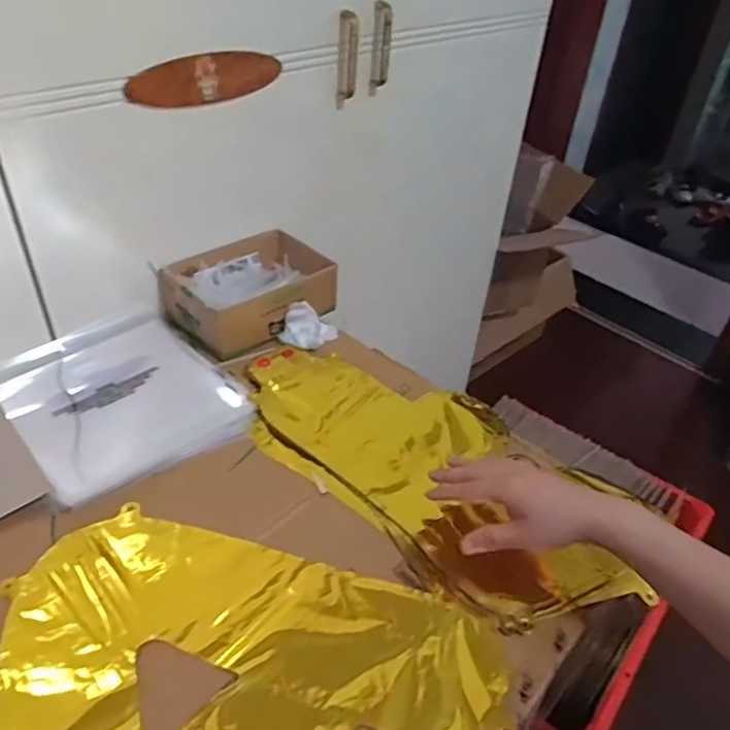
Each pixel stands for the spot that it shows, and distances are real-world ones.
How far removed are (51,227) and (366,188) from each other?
34.44 inches

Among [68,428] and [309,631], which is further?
[68,428]

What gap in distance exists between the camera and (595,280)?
2.431 metres

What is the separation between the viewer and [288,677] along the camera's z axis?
449mm

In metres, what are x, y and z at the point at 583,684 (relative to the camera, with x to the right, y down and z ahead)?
(0.249, 0.364, 0.706)

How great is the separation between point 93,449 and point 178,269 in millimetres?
240

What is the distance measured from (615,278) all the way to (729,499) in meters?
0.903

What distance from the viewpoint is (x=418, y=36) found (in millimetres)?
1243

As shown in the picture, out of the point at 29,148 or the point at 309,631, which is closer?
the point at 309,631

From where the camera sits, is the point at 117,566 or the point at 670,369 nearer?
the point at 117,566

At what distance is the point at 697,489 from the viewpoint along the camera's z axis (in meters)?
1.918

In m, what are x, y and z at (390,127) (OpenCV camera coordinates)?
(0.054, -0.506, 1.317)

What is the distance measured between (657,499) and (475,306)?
2.109 feet

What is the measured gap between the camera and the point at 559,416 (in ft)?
7.072

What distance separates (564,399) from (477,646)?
1.780 meters

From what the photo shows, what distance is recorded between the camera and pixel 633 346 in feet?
6.738

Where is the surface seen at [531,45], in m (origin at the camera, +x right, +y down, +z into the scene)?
(0.304, -0.583, 1.130)

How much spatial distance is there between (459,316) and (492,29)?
2.009ft

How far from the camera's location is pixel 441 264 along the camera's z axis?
1.447 meters

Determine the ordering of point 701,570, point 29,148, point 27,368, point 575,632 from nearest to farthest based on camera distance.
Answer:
point 701,570 < point 575,632 < point 29,148 < point 27,368

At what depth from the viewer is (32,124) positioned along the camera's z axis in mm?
590

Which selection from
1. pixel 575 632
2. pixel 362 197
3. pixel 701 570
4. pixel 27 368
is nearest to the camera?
pixel 701 570

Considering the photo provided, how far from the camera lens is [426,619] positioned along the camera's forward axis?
1.611ft
